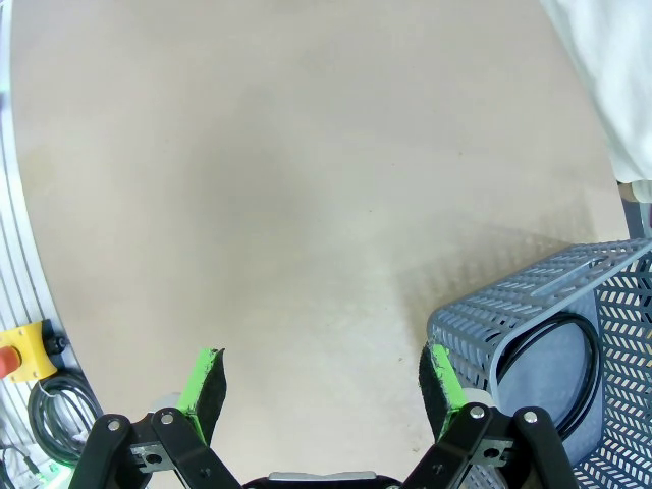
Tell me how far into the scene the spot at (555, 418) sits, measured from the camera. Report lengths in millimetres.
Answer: around 327 millimetres
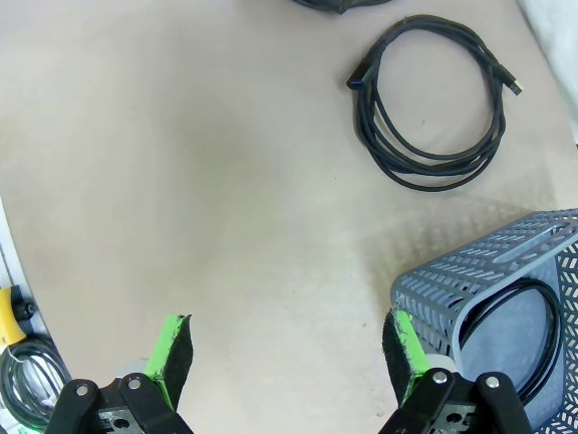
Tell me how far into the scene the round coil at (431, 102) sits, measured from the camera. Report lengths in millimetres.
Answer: around 307 millimetres
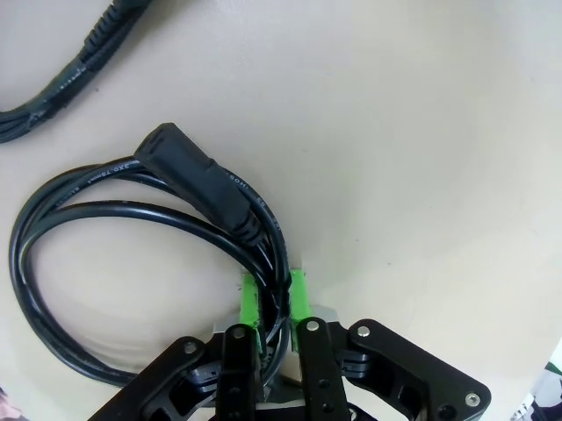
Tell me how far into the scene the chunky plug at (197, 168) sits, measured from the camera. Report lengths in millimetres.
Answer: around 104 millimetres
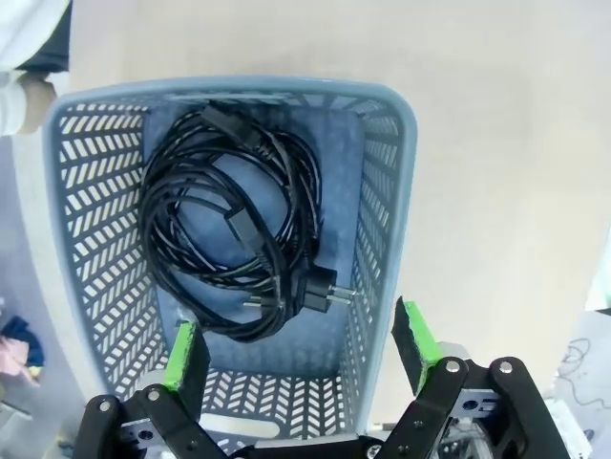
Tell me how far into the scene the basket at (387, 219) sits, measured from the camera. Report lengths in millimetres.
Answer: around 196 millimetres
